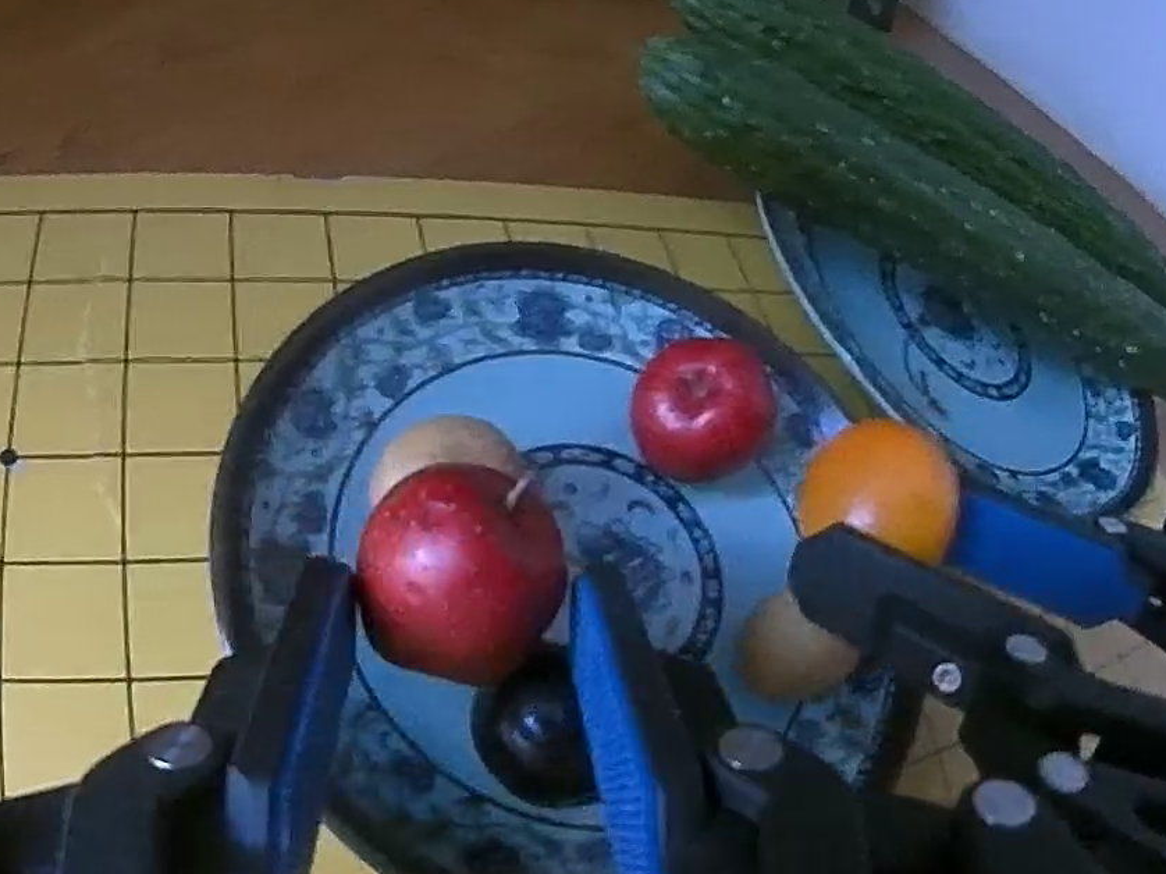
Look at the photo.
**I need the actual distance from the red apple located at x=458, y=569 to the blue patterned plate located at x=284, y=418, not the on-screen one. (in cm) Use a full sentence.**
The 3D distance between the red apple and the blue patterned plate comes to 6.1 centimetres.

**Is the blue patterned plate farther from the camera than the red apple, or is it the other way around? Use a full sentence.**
Comparing the red apple and the blue patterned plate, the more distant object is the blue patterned plate.

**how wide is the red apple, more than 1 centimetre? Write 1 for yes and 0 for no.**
1

